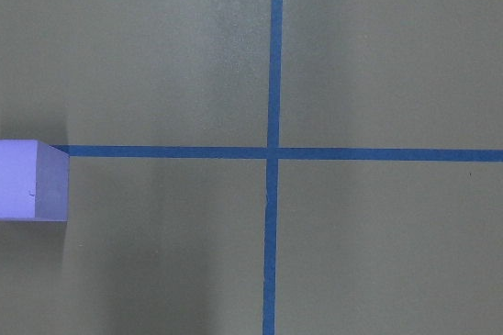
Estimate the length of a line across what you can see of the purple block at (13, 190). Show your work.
Actual size ≈ 6.2 cm
Endpoints: (13, 220), (14, 140)
Size in the image = √((14 - 13)² + (220 - 140)²) = 80 px
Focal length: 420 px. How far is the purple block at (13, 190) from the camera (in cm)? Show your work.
Depth = focal length · actual size / size in the image = 420 · 6.2 / 80 = 32.5 cm
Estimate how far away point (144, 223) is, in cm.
37.3
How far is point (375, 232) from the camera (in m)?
0.358
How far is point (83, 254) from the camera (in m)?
0.375
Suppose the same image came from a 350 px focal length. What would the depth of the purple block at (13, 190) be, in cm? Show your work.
Depth = focal length · actual size / size in the image = 350 · 6.2 / 80 = 27.1 cm
